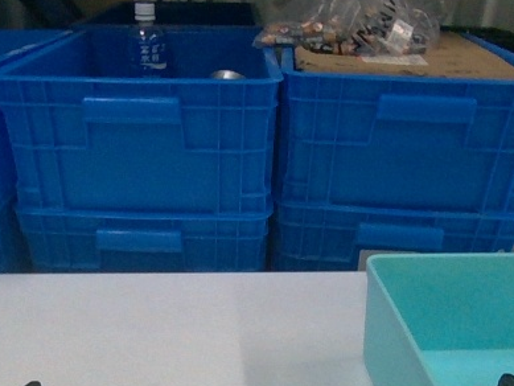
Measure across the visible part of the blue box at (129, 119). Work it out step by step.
Actual size ≈ 29.4 cm
Edges: (6, 119), (275, 121)
Size in pixels = √((275 - 6)² + (121 - 119)²) = 269 px
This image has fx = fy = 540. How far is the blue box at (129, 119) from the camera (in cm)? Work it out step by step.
Depth = focal length × actual size / size in pixels = 540 × 29.4 / 269 = 59.0 cm
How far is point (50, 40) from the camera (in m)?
0.761
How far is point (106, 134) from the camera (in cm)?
58.8
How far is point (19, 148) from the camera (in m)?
0.601
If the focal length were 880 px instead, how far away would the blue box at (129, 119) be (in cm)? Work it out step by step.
Depth = focal length × actual size / size in pixels = 880 × 29.4 / 269 = 96.2 cm
